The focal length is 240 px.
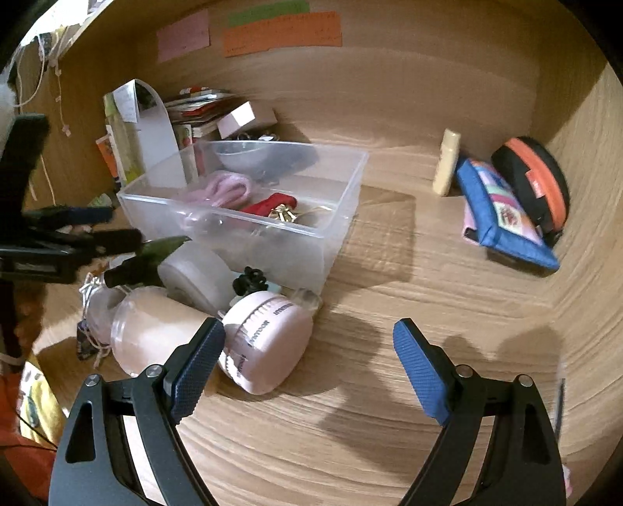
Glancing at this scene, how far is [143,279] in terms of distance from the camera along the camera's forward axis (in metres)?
0.167

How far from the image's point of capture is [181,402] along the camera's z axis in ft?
0.199

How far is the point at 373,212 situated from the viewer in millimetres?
288

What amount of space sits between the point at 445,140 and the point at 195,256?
33.3 centimetres

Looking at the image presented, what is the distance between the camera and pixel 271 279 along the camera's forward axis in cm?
21.2

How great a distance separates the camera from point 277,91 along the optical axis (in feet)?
1.073

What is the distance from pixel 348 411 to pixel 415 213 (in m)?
0.248

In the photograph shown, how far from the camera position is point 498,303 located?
0.594 ft

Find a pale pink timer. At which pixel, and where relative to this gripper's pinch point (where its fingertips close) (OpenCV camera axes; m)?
(269, 343), offset (-0.020, 0.004, -0.017)

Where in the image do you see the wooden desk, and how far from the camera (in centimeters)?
[389,389], 14.2 centimeters

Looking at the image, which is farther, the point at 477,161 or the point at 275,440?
the point at 477,161

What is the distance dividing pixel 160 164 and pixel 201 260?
0.662 feet

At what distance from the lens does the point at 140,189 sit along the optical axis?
237 mm

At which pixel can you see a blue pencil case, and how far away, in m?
(502, 214), 0.184 m

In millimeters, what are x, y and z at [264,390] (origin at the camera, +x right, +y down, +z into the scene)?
(-25, 77, 126)

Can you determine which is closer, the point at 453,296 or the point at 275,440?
the point at 275,440

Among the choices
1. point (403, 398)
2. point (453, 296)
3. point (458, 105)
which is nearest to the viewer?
point (403, 398)

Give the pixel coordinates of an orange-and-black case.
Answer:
[537, 183]

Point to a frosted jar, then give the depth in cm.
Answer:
(156, 331), 11.6 cm

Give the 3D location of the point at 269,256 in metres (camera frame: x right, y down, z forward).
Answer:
(-0.030, -0.003, 0.186)

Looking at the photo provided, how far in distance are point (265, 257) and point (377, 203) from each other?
0.185m

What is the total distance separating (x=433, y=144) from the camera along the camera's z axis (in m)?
0.309
